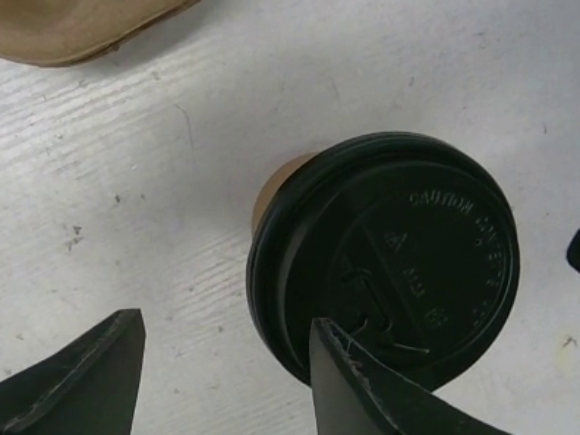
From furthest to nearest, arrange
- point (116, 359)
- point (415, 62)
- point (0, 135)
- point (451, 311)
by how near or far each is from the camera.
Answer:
point (415, 62)
point (0, 135)
point (451, 311)
point (116, 359)

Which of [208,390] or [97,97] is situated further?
[208,390]

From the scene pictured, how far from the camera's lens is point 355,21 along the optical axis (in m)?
0.263

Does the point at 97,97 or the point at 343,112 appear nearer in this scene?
the point at 97,97

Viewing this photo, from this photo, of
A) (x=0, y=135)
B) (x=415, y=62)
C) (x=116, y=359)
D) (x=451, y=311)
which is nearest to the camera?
(x=116, y=359)

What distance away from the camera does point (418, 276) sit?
0.178 metres

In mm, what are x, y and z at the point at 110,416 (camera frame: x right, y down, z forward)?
(-37, 41, 113)

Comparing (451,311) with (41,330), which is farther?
(41,330)

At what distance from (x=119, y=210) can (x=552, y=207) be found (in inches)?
8.39

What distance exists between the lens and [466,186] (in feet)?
0.573

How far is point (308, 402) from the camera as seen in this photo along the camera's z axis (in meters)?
0.297

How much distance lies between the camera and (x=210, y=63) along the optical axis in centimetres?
25.4

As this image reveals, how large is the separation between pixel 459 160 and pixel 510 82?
125 millimetres

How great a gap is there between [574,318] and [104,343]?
0.916 feet

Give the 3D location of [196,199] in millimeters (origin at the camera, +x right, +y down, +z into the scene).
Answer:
(-43, -8, 265)

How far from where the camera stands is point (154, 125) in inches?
10.03

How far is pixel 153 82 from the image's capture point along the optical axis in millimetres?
251

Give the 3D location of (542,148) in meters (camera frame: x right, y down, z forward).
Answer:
(0.122, -0.033, 0.293)

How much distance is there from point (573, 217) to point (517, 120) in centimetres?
6.0

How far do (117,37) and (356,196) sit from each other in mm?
89

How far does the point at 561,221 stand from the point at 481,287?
0.468 feet

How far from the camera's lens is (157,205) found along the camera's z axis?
26.2 centimetres

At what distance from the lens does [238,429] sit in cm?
29.2
